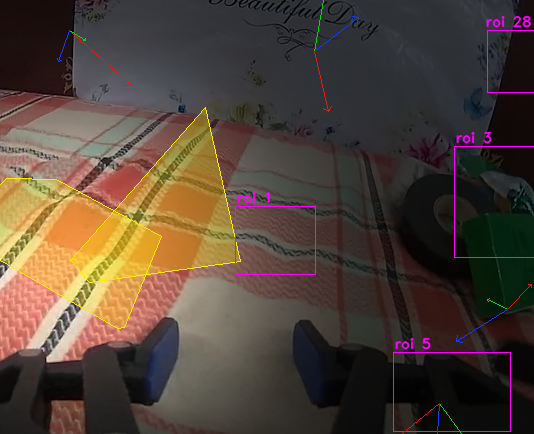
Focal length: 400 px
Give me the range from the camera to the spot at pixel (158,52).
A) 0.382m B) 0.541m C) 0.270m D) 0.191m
A) 0.382m
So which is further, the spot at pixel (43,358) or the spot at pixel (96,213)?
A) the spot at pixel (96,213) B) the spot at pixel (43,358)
A) the spot at pixel (96,213)
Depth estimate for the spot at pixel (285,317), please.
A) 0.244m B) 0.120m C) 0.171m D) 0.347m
C) 0.171m
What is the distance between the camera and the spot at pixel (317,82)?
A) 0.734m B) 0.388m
B) 0.388m
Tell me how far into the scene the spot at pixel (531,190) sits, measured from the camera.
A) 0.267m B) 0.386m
A) 0.267m
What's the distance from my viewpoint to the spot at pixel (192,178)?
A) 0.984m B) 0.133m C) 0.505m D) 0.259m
D) 0.259m
